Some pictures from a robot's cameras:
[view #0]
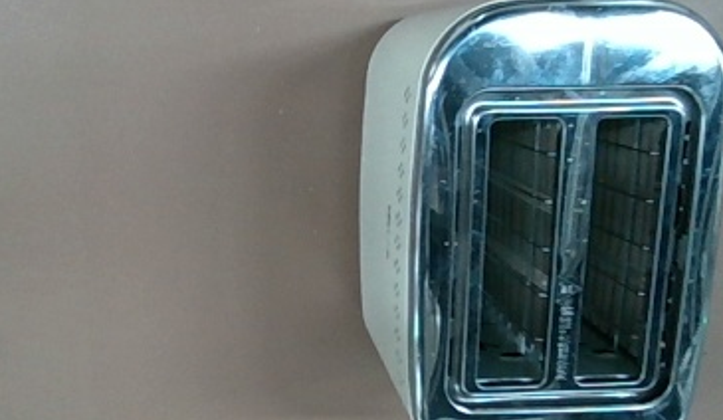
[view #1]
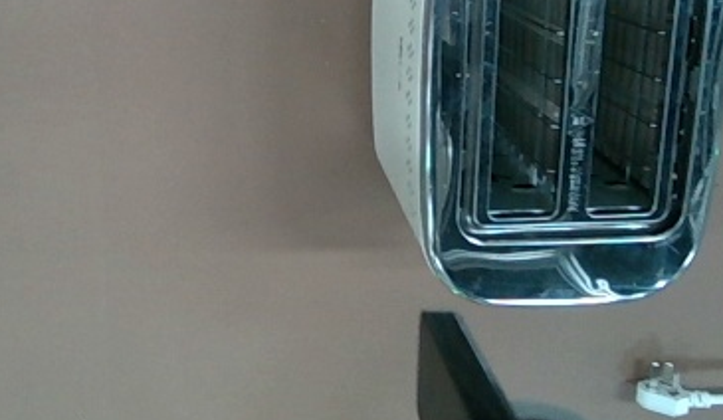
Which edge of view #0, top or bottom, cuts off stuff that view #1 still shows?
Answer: Bottom.
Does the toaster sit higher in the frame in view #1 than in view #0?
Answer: Yes.
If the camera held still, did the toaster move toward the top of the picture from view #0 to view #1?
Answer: Yes.
